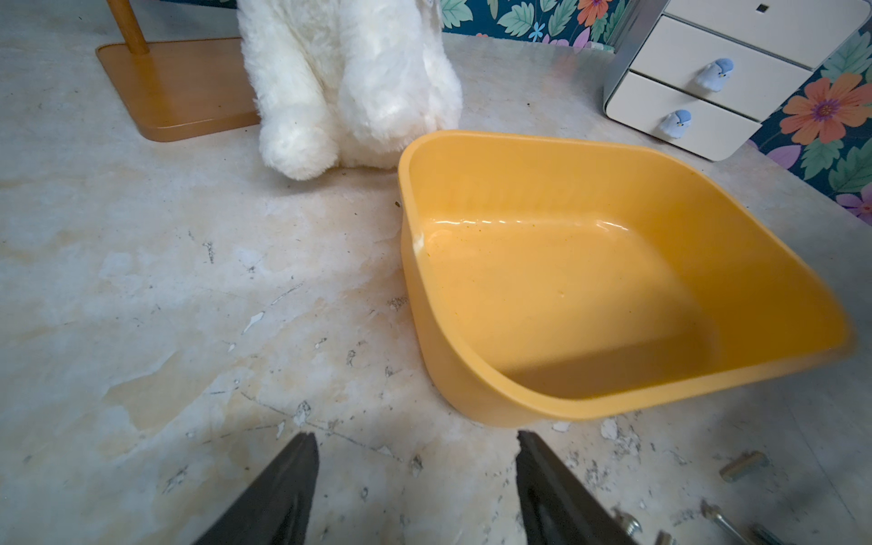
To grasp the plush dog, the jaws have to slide left.
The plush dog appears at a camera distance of 0.147 m.
